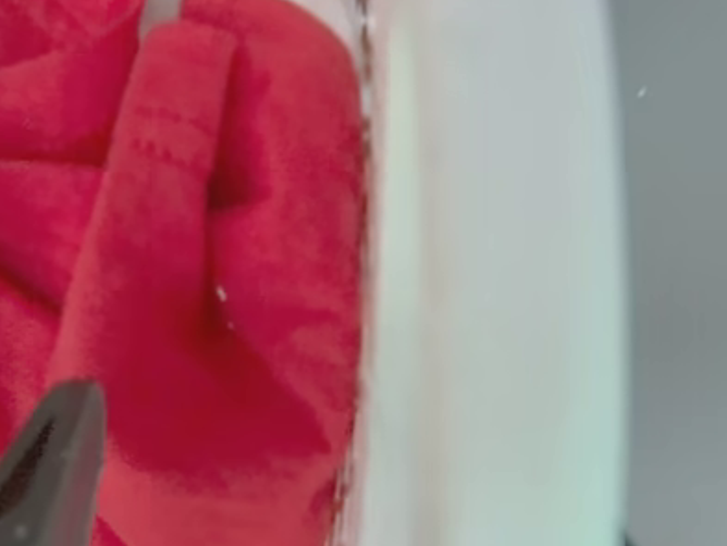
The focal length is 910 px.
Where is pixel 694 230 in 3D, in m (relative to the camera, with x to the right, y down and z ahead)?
(0.072, -0.009, 0.211)

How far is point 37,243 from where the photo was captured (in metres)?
0.133

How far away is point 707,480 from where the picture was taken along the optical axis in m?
0.225

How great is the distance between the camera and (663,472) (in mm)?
226

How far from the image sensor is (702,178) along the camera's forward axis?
208 mm

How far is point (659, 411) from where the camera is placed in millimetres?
222

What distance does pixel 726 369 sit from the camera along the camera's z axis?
0.715ft

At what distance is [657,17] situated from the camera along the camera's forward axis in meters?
0.201

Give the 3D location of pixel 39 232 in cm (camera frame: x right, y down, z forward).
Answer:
(-4.8, -0.6, 13.2)

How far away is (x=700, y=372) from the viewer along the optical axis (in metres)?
0.219

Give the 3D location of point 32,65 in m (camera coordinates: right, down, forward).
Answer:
(-0.049, -0.031, 0.134)

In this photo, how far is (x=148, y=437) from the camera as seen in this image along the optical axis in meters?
0.124
